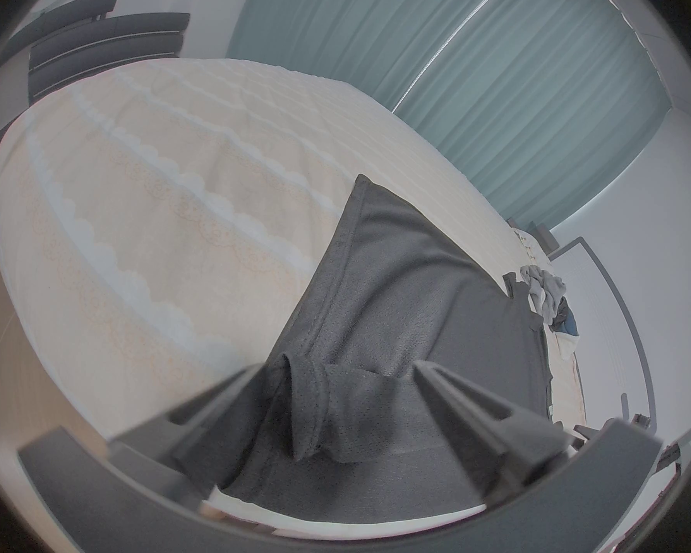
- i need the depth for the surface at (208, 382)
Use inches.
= 3.0
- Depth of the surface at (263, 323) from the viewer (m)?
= 0.105
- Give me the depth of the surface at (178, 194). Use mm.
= 104
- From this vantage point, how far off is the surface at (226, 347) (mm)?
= 89
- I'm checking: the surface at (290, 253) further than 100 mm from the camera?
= Yes.
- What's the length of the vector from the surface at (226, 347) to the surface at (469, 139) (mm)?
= 1753
